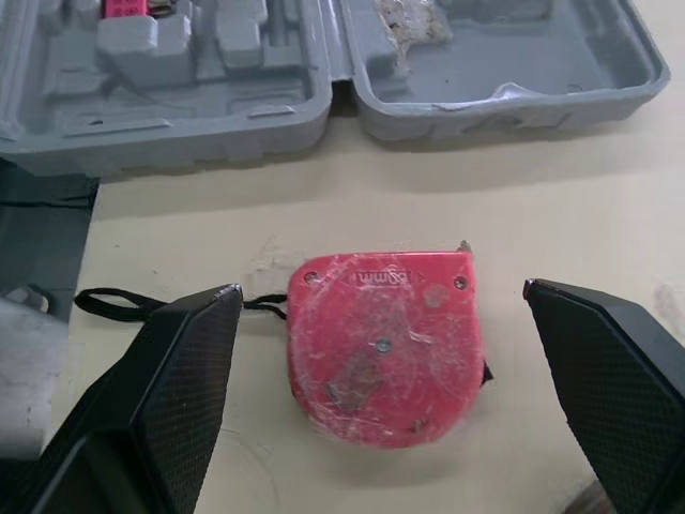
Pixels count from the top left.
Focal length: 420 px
closer to viewer the point at [202, 65] vs the point at [265, 123]: point at [265, 123]
deeper object, the point at [258, 450] vs the point at [472, 97]: point at [472, 97]
which farther the point at [288, 46] or the point at [611, 483]: point at [288, 46]
distance camera to the point at [409, 404] (cm): 11
